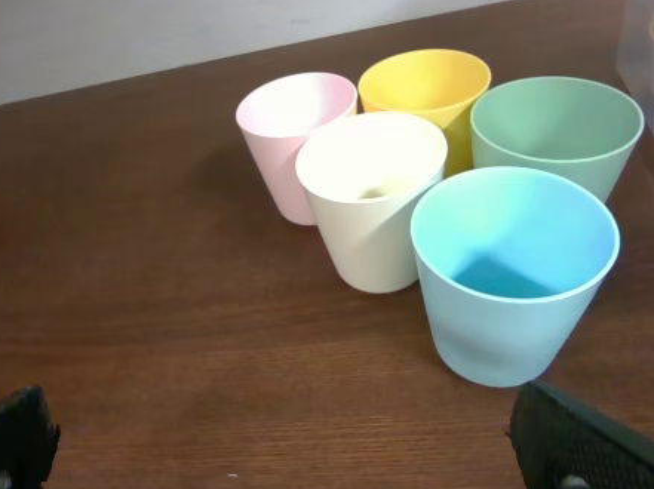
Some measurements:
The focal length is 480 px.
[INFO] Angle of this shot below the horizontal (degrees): 44°
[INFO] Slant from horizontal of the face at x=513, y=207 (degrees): 83°
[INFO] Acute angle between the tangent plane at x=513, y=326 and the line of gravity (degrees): 8°
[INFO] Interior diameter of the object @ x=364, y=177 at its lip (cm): 7 centimetres
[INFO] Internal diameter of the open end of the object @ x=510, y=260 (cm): 7 centimetres
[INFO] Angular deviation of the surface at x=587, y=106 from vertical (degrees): 11°
